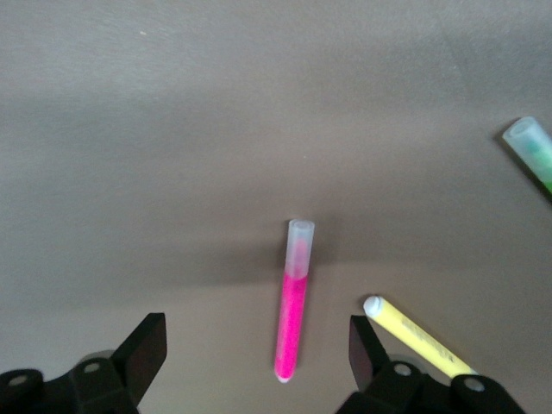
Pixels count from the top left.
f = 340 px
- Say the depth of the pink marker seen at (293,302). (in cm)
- I'd estimate 22.5 cm.
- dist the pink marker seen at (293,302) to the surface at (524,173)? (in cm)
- The distance is about 15.8 cm.
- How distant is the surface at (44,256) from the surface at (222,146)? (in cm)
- About 16.0 cm apart.
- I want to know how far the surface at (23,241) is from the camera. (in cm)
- It's about 23.5 cm away.
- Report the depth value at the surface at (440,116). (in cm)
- Roughly 17.8 cm from the viewpoint.
